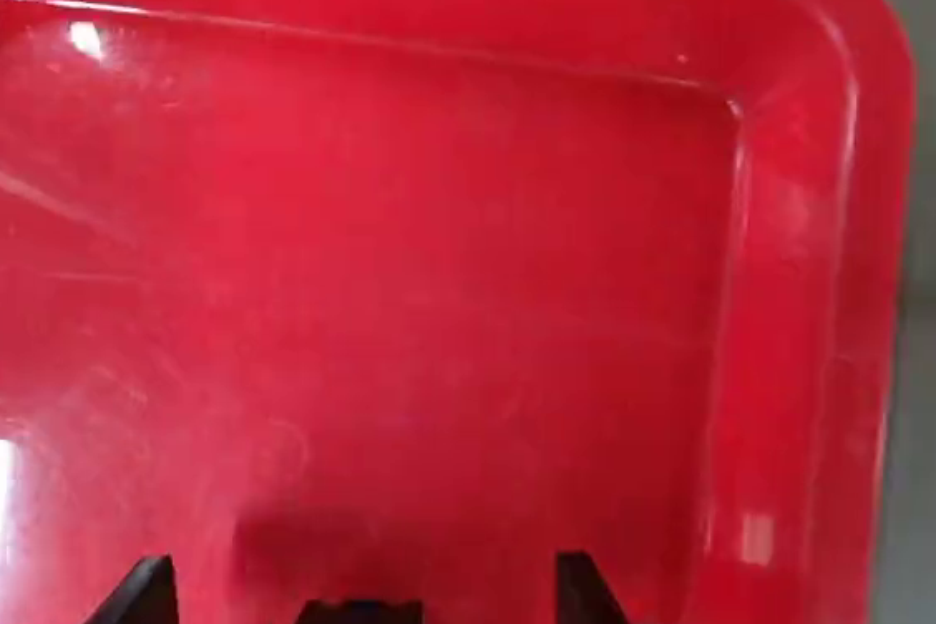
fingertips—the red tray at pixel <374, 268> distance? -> ~74 mm
